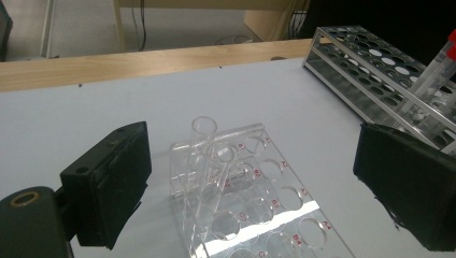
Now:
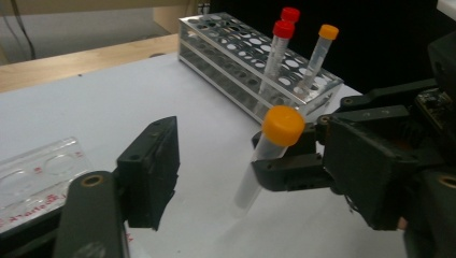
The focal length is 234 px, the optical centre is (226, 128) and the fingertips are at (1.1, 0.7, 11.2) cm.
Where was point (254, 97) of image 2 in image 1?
[393, 118]
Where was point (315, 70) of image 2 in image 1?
out of view
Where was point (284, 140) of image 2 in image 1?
out of view
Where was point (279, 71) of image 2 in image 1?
[425, 96]
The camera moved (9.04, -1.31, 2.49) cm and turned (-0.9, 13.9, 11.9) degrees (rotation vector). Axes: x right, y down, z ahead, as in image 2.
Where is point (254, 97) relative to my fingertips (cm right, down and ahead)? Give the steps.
Same point in image 1: (393, 118)
Lens distortion: small
With the camera's turn undone = (393, 118) rotated by (0.9, -13.9, -11.9) degrees = (314, 91)
Parallax in x = 314 − 254 = 60 px
Pixels from centre = 314 − 226 = 88 px
Depth = (focal length × move right − pixels from centre × move ahead) ÷ parallax = (234 × 9.04 − 88 × 2.49) ÷ 60 = (2115.36 − 219.12) ÷ 60 = 1896.24 ÷ 60 = 31.6 cm
Right of the camera = (x − centre x) × depth ÷ focal length = (254 − 226) × 31.6 ÷ 234 = 3.8 cm
Down from the camera = (y − centre y) × depth ÷ focal length = (97 − 128) × 31.6 ÷ 234 = -4.2 cm
From the fingertips = (right, down, depth) − fingertips = (3.8, -4.2, 31.6) − (1.1, 0.7, 11.2) = (2.7, -4.9, 20.4) cm
Between the fingers? no
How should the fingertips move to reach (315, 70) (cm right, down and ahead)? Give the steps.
Same point in image 1: out of view, so can't triangulate
Depth by eye ≈ 31.6 cm
Right of the camera = (x − centre x) × depth ÷ focal length = (315 − 226) × 31.6 ÷ 234 = 12.0 cm
Down from the camera = (y − centre y) × depth ÷ focal length = (70 − 128) × 31.6 ÷ 234 = -7.8 cm
From the fingertips = (right, down, depth) − fingertips = (12.0, -7.8, 31.6) − (1.1, 0.7, 11.2) = (10.9, -8.5, 20.4) cm
Between the fingers? no
